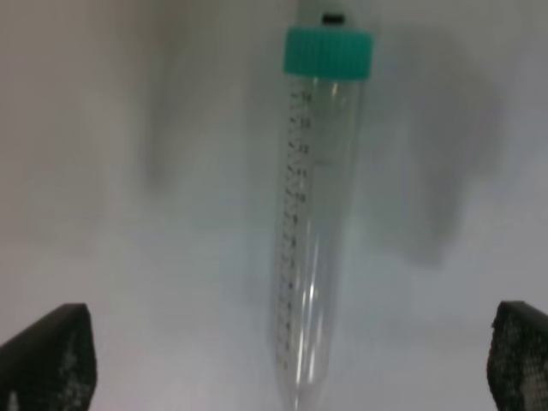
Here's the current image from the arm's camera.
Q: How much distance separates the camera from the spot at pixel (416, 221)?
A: 14.8 cm, roughly.
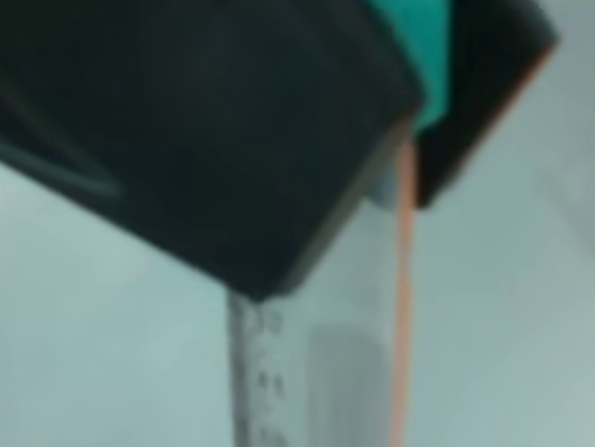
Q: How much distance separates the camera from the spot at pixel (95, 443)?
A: 39.8 cm, roughly.
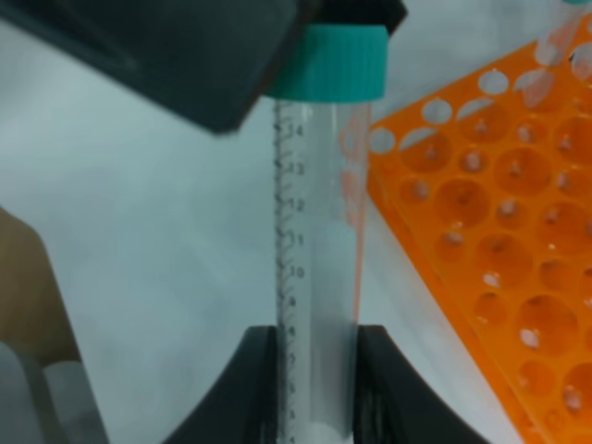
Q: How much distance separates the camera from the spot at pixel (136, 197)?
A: 38.4 cm, roughly.
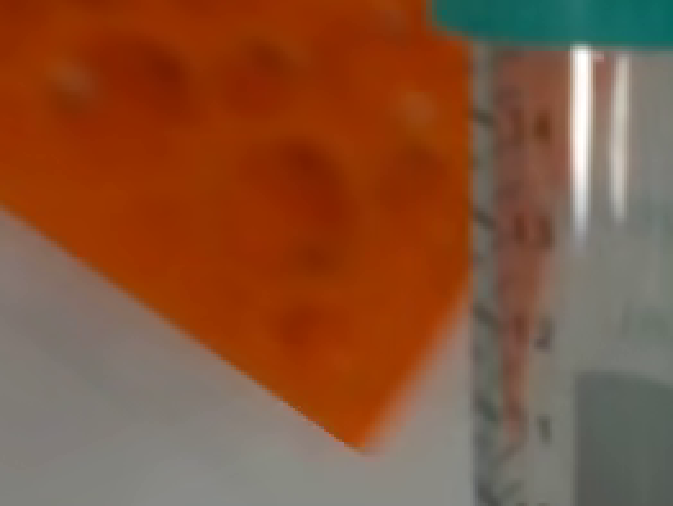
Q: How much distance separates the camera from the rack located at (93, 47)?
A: 31.6 cm, roughly.
